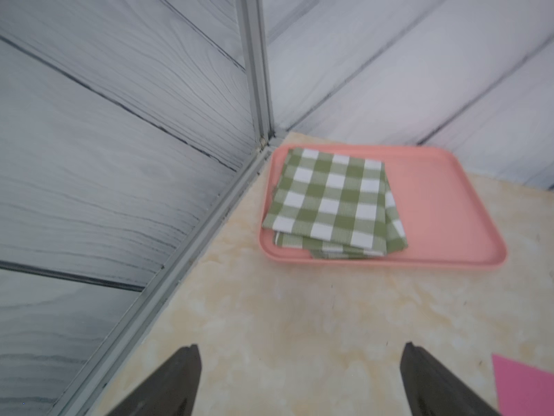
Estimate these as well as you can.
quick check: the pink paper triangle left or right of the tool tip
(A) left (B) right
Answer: (B) right
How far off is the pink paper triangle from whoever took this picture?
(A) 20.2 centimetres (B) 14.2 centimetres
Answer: (A) 20.2 centimetres
